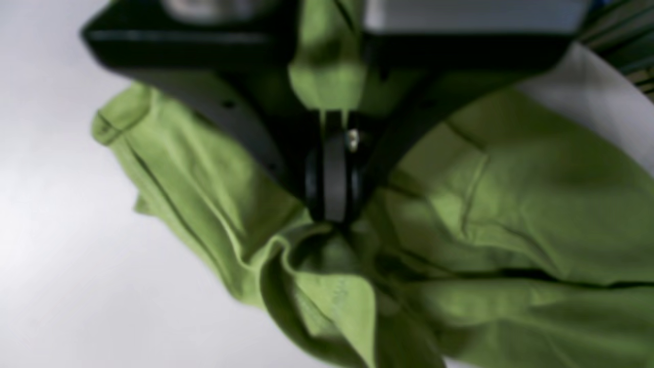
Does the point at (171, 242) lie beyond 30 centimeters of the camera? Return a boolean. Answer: False
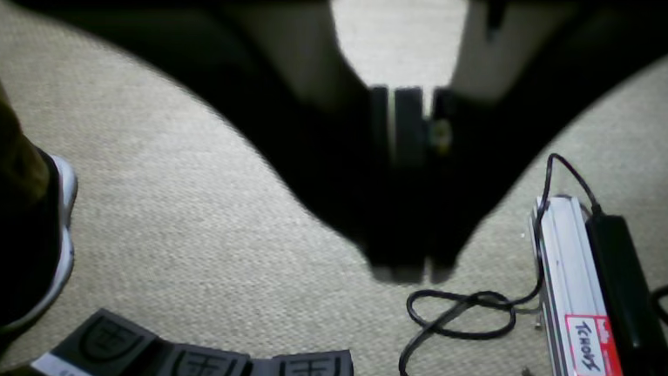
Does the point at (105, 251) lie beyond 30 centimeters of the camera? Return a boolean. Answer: True
